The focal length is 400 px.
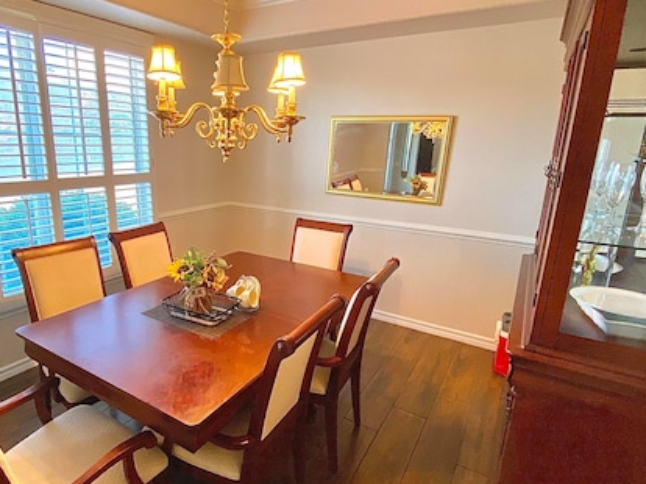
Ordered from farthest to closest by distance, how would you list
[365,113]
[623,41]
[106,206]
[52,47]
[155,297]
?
[365,113], [106,206], [52,47], [155,297], [623,41]

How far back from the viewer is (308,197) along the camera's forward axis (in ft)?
12.7

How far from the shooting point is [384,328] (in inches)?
142

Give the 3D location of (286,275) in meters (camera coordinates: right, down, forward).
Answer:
(-0.24, 0.20, 2.41)

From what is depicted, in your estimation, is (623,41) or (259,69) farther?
(259,69)

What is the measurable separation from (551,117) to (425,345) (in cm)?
183

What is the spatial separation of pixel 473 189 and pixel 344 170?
1062 millimetres

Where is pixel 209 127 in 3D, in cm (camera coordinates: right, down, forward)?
(-59, -58, 198)

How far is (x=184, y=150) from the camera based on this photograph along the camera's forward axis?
11.8 ft

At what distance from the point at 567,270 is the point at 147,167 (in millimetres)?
2969

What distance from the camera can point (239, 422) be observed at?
150cm

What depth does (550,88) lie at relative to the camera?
2.95 metres

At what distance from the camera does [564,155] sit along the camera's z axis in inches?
55.7

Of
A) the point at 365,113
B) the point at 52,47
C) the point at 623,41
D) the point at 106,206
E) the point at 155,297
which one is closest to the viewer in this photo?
the point at 623,41

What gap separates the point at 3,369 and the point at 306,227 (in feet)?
7.37

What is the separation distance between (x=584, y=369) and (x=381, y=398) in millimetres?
1419

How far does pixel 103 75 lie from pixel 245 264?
1.76m

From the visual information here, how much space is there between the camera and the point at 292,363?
4.51 ft

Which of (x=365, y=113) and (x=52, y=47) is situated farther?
(x=365, y=113)

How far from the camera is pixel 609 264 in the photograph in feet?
5.23

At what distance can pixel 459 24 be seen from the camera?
117 inches

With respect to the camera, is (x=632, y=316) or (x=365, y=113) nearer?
(x=632, y=316)

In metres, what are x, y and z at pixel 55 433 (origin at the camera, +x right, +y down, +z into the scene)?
(-0.99, 0.70, 1.32)
